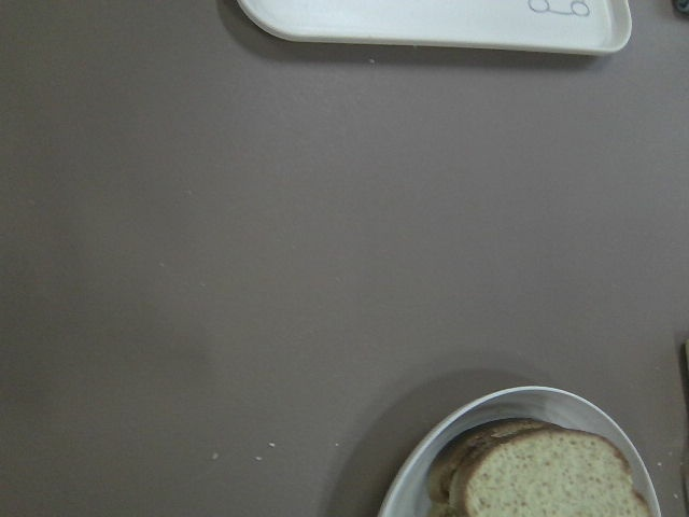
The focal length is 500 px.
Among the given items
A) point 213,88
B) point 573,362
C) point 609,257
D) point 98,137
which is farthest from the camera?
point 609,257

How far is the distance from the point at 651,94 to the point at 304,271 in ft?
1.083

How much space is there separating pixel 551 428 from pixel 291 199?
0.625 ft

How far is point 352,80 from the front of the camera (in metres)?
0.304

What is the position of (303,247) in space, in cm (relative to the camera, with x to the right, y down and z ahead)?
(-2.3, -0.8, 27.8)

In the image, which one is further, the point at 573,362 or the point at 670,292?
the point at 670,292

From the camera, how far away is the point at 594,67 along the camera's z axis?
38.3 cm

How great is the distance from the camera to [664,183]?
0.394 m

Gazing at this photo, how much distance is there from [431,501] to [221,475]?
4.61 inches

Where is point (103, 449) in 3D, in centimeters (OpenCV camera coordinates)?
(-11.1, 8.7, 23.0)

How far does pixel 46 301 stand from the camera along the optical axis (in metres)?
0.230

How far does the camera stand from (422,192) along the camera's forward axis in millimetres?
311

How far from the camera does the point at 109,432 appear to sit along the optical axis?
23.2 centimetres

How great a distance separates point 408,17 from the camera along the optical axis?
32.1 centimetres

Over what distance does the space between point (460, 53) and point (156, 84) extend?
0.648 feet

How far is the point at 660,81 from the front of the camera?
0.409 metres

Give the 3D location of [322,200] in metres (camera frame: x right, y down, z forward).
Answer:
(-0.013, -0.035, 0.286)

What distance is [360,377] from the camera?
0.281 meters

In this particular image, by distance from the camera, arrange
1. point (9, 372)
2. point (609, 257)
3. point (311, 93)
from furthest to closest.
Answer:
point (609, 257)
point (311, 93)
point (9, 372)

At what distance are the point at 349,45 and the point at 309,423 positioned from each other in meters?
0.223

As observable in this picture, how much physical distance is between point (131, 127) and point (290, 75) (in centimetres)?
9.3

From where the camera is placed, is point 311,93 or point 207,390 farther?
point 311,93
